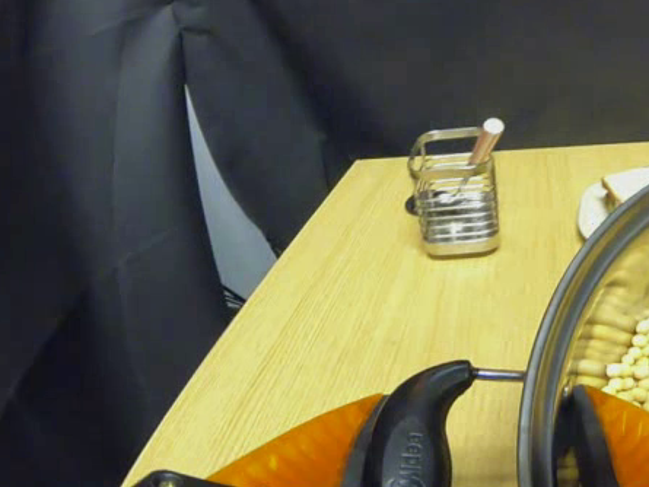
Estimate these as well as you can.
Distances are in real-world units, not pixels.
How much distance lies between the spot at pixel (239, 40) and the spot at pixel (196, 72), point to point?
0.099 metres
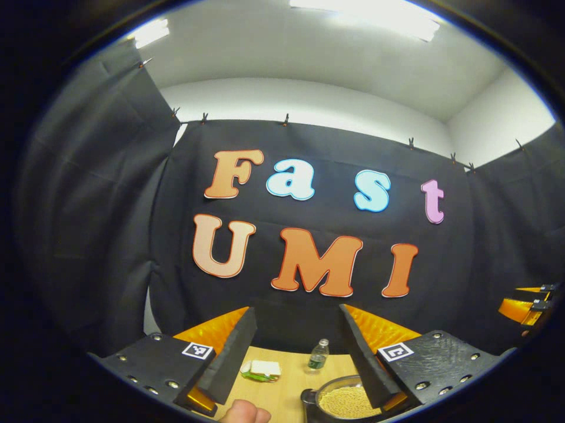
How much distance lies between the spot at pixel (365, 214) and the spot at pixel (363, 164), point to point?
0.318 metres
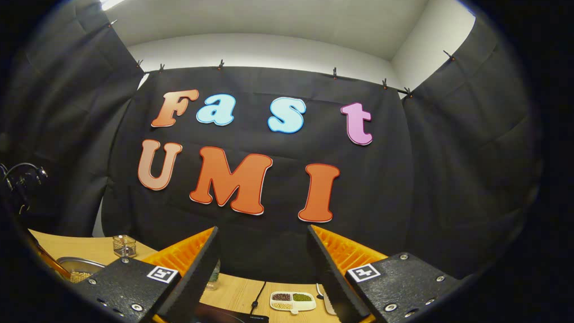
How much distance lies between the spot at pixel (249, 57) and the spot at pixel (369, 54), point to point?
1.987 metres
